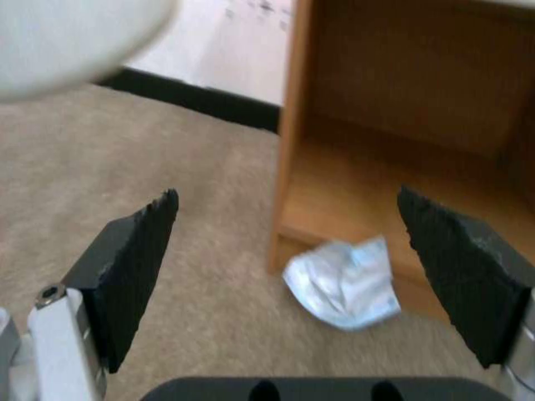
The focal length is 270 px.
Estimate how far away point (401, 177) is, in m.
0.461
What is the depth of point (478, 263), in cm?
8.3
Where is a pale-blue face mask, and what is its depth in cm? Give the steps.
Pixel: (343, 284)
Edges: (294, 296), (392, 275)
Size in the image = sqrt((392 - 294)^2 + (296 - 275)^2) = 100 px
Physical size: about 12.1 cm
Distance from the camera = focal length * physical size / size in the image = 270 * 12.1 / 100 = 32.7 cm
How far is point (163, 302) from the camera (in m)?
0.348
